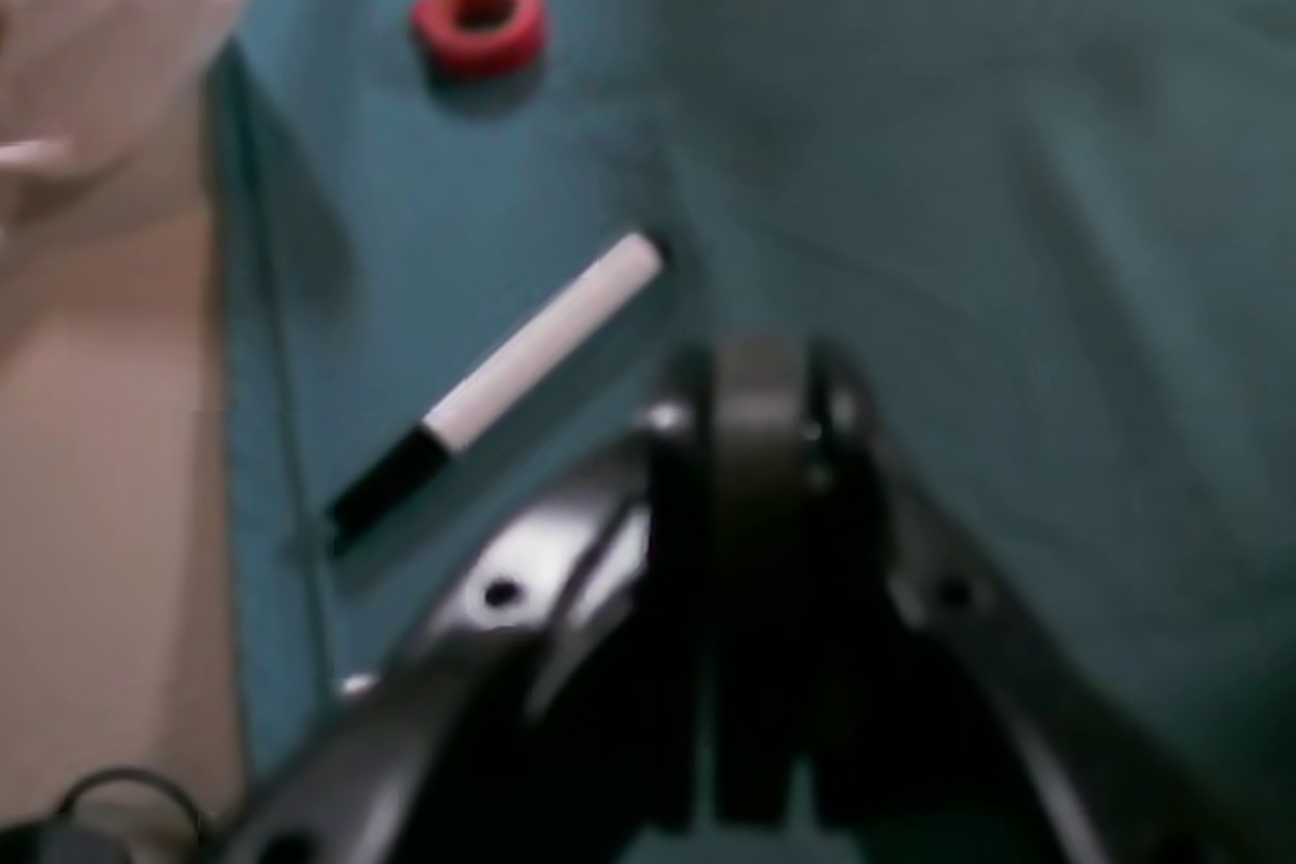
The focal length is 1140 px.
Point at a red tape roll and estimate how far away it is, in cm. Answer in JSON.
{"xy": [476, 17], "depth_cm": 45.2}
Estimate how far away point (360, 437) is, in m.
0.367
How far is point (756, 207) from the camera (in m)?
0.408
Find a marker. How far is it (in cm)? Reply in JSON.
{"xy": [616, 278], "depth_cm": 38.4}
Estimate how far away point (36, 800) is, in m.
0.318
